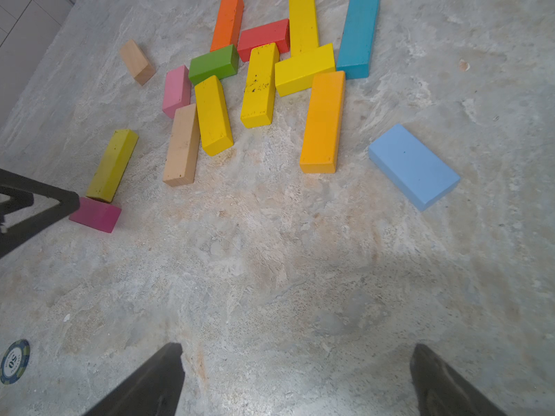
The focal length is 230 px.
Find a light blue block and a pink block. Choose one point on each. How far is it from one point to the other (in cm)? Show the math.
Light blue block: at (418, 172), depth: about 16.6 cm
Pink block: at (177, 83), depth: about 29.8 cm
Difference across the image: about 27.1 cm
Depth difference = 29.8 - 16.6 = 13.2 cm
Straight-line distance = sqrt(difference across the image^2 + depth difference^2) = sqrt(27.1^2 + 13.2^2) = 30.1 cm
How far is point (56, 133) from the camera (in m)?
0.392
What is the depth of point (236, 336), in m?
0.187
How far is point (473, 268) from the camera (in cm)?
15.1
